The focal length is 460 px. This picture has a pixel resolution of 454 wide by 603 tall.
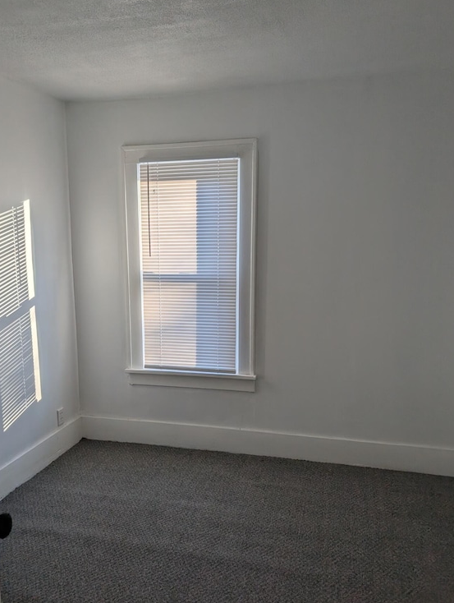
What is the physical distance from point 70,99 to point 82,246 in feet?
3.39

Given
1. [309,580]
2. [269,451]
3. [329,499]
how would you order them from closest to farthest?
[309,580]
[329,499]
[269,451]

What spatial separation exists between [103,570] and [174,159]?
8.31 ft

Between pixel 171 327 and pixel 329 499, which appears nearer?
pixel 329 499

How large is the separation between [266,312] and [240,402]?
696mm

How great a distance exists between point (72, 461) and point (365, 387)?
2.15m

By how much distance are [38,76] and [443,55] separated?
92.1 inches

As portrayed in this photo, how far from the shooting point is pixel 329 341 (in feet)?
10.4

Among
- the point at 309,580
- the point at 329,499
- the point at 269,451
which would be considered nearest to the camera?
the point at 309,580

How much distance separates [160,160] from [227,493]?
228 cm

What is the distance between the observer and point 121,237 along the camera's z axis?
341cm

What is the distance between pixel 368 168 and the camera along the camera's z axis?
3.00 metres

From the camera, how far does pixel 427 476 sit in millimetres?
3063

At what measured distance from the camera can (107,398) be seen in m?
3.61

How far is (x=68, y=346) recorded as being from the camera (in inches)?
138

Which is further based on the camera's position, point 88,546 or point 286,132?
point 286,132

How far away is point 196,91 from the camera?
10.4ft

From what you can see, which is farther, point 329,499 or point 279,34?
point 329,499

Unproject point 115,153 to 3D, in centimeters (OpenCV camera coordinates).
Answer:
(-81, -107, 336)

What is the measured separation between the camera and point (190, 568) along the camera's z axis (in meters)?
2.18

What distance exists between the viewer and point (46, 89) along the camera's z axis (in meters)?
3.06

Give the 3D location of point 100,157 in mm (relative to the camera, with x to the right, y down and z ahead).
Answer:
(-923, -1049, 3380)

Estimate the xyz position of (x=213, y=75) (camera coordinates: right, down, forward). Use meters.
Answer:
(-0.08, -1.37, 2.84)
